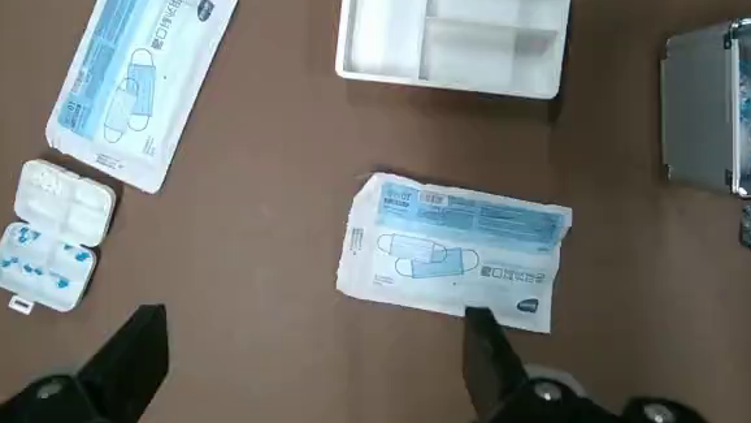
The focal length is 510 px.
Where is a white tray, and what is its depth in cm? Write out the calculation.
Location: (445, 18)
Edge pixels: (342, 7), (566, 31)
Apparent size = sqrt((566 - 342)^2 + (31 - 7)^2) = 225 px
Actual size: about 23.6 cm
Depth = focal length * actual size / apparent size = 510 * 23.6 / 225 = 53.5 cm
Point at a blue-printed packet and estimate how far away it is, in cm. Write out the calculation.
Location: (159, 20)
Edge pixels: (78, 45), (196, 94)
Apparent size = sqrt((196 - 78)^2 + (94 - 45)^2) = 128 px
Actual size: about 14.3 cm
Depth = focal length * actual size / apparent size = 510 * 14.3 / 128 = 57.0 cm
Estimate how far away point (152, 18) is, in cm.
56.0
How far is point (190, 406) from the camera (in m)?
0.59
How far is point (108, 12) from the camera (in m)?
0.56
